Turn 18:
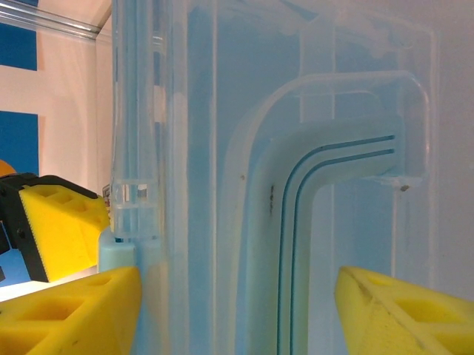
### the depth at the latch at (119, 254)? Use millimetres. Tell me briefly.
It's 95 mm away.

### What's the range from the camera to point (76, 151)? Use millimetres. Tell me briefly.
Around 773 mm.

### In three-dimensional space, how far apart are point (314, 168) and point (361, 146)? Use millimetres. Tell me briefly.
About 22 mm.

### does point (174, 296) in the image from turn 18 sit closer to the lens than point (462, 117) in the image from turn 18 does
yes

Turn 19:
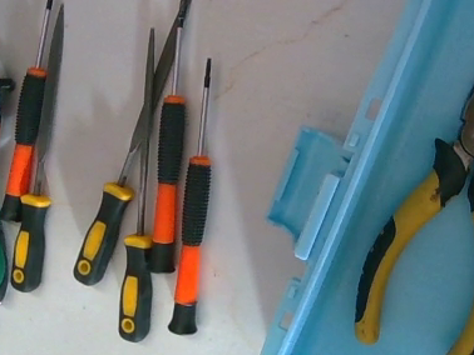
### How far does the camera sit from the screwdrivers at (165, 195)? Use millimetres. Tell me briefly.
About 260 mm from the camera.

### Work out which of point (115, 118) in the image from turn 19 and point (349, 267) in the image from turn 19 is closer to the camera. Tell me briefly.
Should be point (349, 267) in the image from turn 19.

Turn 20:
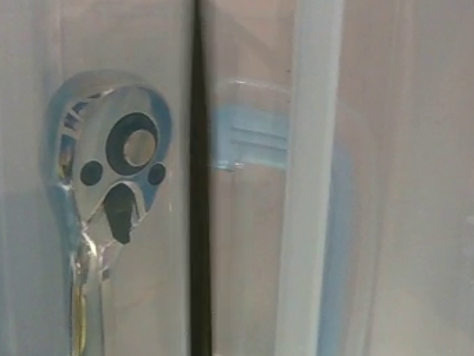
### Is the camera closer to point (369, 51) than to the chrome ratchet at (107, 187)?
no

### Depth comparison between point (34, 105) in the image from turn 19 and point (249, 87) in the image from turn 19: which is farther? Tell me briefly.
Probably point (34, 105) in the image from turn 19.

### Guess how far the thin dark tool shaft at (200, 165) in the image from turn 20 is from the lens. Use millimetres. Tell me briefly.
Around 204 mm.

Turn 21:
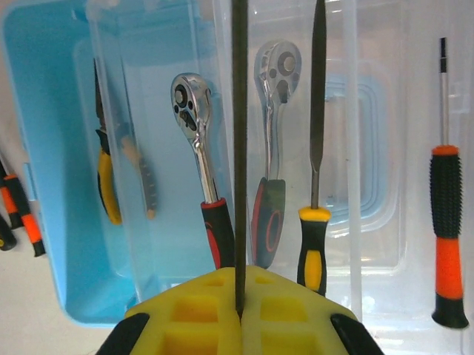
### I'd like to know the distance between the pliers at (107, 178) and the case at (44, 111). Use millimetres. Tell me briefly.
Estimated: 81 mm.

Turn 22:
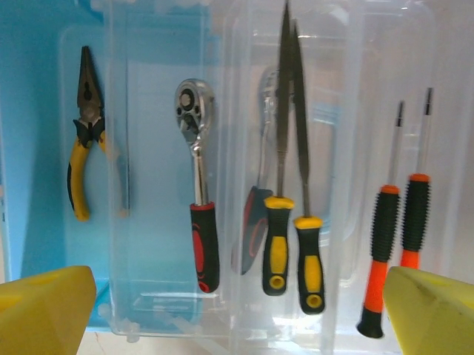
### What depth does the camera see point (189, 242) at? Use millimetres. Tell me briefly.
Depth: 293 mm.

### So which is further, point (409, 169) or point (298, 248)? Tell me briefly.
Point (409, 169) is further.

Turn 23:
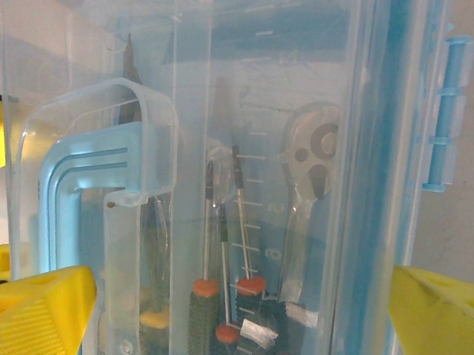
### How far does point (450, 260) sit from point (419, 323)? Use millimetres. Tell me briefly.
I'd say 95 mm.

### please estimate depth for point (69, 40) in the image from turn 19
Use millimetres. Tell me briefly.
Roughly 287 mm.

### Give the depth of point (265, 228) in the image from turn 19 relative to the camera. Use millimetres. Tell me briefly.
It's 252 mm away.

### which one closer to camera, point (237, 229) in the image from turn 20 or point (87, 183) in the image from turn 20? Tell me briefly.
Point (87, 183) in the image from turn 20, I think.

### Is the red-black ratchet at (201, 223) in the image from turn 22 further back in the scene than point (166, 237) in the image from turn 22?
no

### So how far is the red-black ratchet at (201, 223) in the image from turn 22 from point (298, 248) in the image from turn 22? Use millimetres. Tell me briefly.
Approximately 67 mm.

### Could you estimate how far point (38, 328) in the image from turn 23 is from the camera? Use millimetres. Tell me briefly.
It's 69 mm away.

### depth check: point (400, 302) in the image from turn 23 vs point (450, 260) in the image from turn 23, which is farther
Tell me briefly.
That's point (450, 260) in the image from turn 23.

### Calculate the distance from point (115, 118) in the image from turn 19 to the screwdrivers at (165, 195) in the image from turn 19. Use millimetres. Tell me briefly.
Somewhere around 57 mm.

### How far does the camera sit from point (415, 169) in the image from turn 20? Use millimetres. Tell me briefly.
Its depth is about 219 mm.

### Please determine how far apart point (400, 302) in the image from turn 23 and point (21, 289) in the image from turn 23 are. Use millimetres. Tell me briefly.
Roughly 105 mm in a straight line.

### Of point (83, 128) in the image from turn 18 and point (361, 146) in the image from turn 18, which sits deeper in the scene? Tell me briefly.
The farther one is point (83, 128) in the image from turn 18.

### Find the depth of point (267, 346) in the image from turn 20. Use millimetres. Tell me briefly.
That's 223 mm.

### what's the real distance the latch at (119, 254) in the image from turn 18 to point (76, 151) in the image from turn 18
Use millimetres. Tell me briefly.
About 786 mm, straight-line.

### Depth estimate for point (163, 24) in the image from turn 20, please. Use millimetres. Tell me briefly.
Close to 195 mm.

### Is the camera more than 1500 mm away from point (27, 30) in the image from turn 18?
no

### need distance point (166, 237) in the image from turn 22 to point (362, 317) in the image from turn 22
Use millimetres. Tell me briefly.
188 mm or so.

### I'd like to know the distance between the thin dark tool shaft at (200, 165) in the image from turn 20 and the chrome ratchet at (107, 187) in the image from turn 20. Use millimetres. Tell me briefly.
93 mm or so.

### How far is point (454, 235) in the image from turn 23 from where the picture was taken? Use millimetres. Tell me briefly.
About 148 mm.

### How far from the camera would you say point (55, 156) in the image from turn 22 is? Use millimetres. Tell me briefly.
It's roughly 273 mm from the lens.

